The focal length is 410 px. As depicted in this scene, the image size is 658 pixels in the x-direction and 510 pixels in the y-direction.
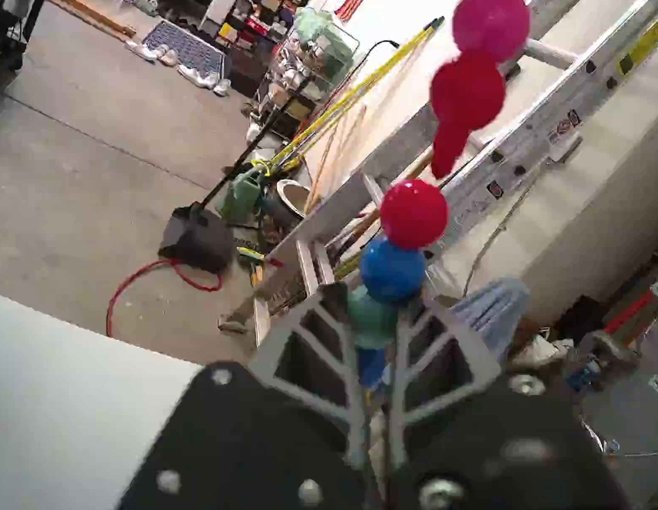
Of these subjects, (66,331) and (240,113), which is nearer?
(66,331)

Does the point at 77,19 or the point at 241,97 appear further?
the point at 241,97

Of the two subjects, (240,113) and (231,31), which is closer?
(240,113)

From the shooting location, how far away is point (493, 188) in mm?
934

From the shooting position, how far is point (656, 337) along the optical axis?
952mm

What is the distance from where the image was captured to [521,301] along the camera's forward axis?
86.9 cm

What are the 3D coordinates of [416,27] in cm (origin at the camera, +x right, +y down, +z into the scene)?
(48.9, -129.3, 212.6)

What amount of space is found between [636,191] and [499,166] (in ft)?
1.706

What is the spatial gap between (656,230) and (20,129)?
2571 mm

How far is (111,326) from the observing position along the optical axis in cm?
137.8

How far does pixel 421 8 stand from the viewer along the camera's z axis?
2.150m

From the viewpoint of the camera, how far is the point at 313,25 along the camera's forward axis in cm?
282.0

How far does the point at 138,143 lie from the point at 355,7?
210.0 cm

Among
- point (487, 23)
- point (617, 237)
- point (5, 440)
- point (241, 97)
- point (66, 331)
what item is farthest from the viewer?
point (241, 97)

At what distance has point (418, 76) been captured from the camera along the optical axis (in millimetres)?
1925

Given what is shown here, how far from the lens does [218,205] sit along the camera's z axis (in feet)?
7.340

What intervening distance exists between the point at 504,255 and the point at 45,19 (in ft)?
11.034

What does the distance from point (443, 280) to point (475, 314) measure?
44.6cm

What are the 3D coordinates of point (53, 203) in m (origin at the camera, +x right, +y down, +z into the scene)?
(-1.086, -0.176, 1.561)

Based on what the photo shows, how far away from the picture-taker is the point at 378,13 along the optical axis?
2.645 m

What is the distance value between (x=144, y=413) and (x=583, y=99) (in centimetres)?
101.2

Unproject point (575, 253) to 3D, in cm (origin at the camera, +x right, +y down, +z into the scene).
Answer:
(73.9, 1.3, 115.2)

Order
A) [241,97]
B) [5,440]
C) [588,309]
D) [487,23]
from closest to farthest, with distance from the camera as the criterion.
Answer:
[487,23]
[5,440]
[588,309]
[241,97]
